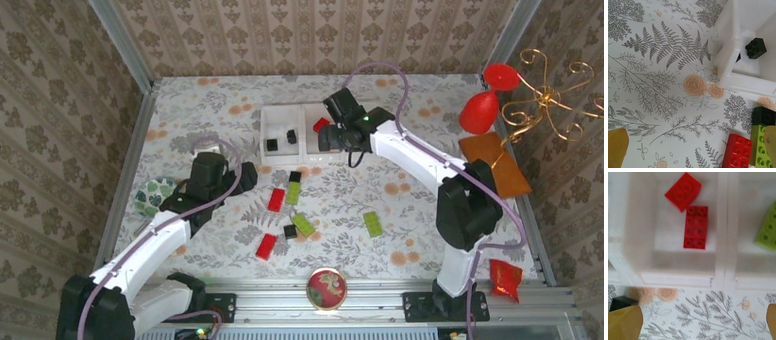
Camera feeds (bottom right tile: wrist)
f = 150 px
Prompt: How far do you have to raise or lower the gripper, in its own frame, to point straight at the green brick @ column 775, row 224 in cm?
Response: 2.6 cm up

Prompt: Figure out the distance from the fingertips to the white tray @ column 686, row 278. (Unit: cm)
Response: 9.4 cm

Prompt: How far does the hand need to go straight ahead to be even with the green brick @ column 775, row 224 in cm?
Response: 12.8 cm

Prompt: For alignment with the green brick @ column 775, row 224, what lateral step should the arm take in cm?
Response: 9.8 cm to the right

